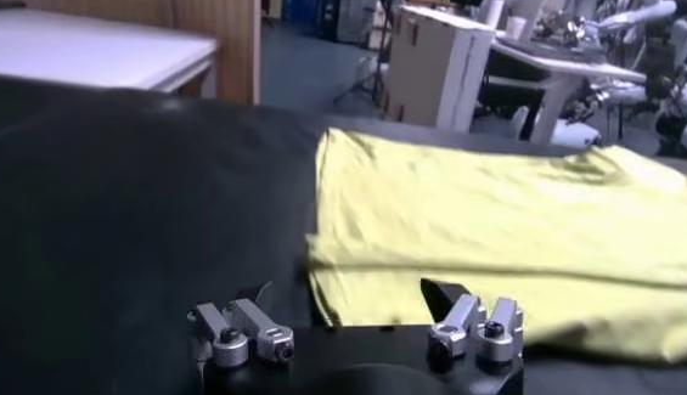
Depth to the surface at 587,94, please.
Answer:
218.4 cm.
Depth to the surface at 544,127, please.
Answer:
155.0 cm.
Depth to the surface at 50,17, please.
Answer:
106.2 cm.
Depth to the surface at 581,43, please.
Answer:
251.8 cm.
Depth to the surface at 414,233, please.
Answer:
34.9 cm.
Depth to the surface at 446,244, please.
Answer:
33.9 cm.
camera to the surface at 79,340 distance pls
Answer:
Somewhere near 21.6 cm.
